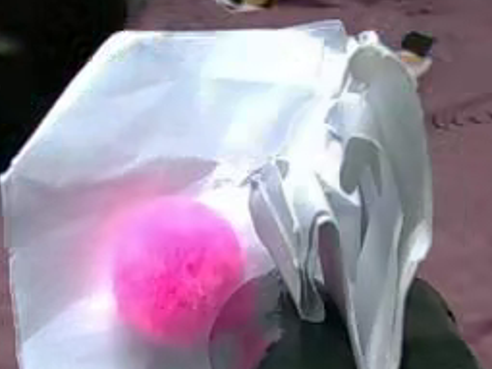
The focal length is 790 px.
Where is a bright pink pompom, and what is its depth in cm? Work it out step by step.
Pixel: (176, 267)
Endpoints: (134, 325), (210, 209)
Span in the image = sqrt((210 - 134)^2 + (325 - 209)^2) = 139 px
Physical span: about 2.0 cm
Depth = focal length * physical span / span in the image = 790 * 2.0 / 139 = 11.4 cm
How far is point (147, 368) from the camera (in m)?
0.112
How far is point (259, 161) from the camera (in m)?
0.111
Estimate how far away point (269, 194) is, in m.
0.094
